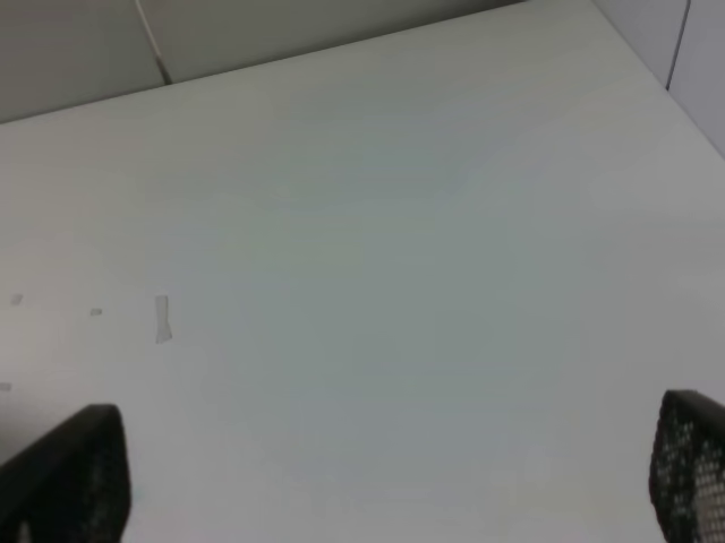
Measured from the camera, the farther of the spot at (204, 190) and the spot at (125, 403) is the spot at (204, 190).
The straight-line distance between the spot at (557, 209) and the spot at (195, 126) is 32 cm.
Measured point to point, the spot at (105, 472) and the spot at (455, 214) are 43 cm apart.
Out of the spot at (271, 207) and the spot at (105, 472), the one further from the camera is the spot at (271, 207).
The camera is separated from the spot at (195, 126) by 61 cm.
The distance between the camera and the spot at (455, 214) comes out to 51 cm.
